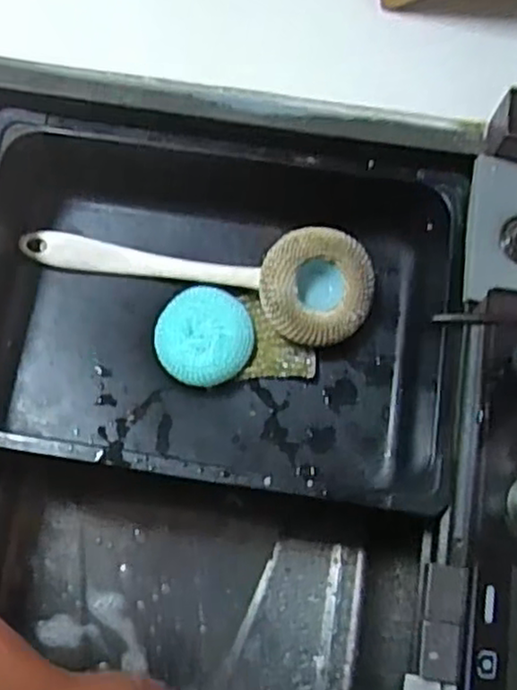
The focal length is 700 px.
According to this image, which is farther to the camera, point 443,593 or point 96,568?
point 96,568

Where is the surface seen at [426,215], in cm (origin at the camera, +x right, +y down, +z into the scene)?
(12.4, -9.5, 54.0)

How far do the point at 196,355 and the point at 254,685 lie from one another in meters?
0.285

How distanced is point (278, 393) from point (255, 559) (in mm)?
163

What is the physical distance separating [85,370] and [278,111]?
0.782 feet

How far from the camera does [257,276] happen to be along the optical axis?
1.786ft

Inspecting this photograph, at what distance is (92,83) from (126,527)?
14.18 inches

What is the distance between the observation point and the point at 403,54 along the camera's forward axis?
1.916 ft

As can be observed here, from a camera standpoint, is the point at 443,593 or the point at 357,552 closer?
the point at 443,593

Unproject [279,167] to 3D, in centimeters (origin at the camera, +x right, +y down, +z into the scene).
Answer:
(1.4, -12.9, 52.8)

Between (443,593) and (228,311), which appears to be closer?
(443,593)

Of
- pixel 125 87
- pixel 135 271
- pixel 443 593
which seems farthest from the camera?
pixel 135 271

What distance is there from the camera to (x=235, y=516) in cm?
61.7

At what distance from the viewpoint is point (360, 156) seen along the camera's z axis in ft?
1.689

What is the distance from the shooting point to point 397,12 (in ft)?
1.778

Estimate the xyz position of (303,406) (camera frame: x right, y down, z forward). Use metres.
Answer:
(0.034, 0.048, 0.542)

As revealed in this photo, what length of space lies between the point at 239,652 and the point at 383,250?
0.356 m

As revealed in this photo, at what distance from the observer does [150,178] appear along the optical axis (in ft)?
1.798

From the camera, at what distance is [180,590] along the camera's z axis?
23.35 inches

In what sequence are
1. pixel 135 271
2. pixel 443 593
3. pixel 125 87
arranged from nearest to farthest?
1. pixel 443 593
2. pixel 125 87
3. pixel 135 271

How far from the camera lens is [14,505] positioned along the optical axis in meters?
0.596

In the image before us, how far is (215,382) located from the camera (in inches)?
21.63

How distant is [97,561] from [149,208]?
30.6 centimetres
